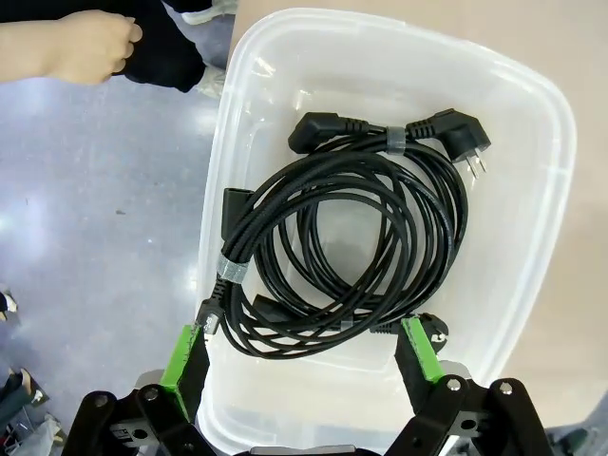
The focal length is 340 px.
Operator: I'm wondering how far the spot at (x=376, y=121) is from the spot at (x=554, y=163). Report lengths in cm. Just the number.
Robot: 14.1
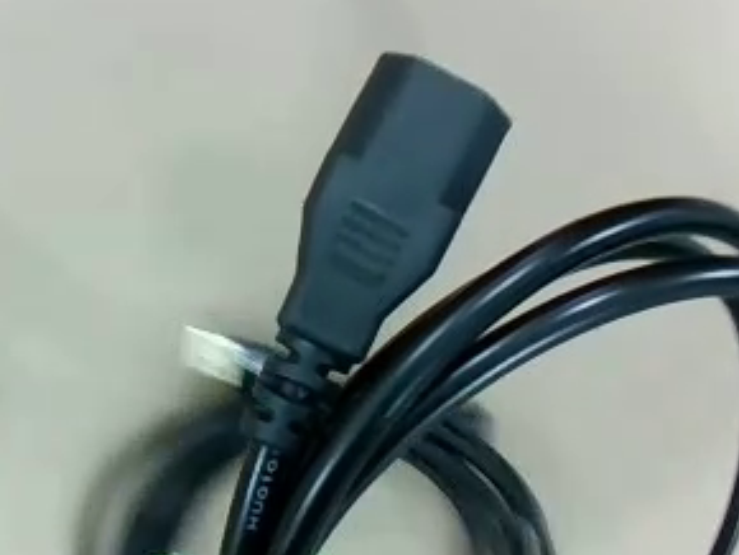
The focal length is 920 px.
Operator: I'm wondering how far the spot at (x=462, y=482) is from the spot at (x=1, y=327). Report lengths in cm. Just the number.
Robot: 15.2
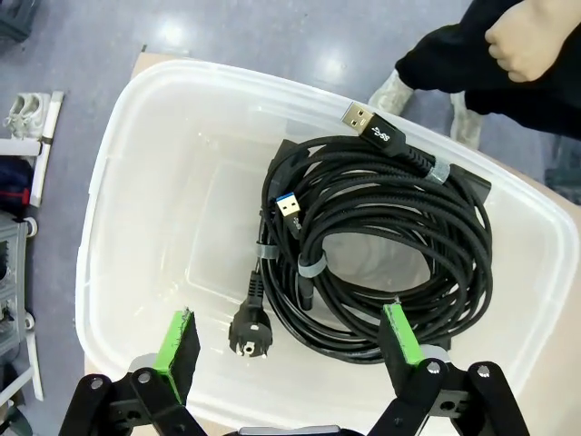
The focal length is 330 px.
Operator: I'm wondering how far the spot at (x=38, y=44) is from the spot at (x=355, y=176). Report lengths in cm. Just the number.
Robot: 174.6
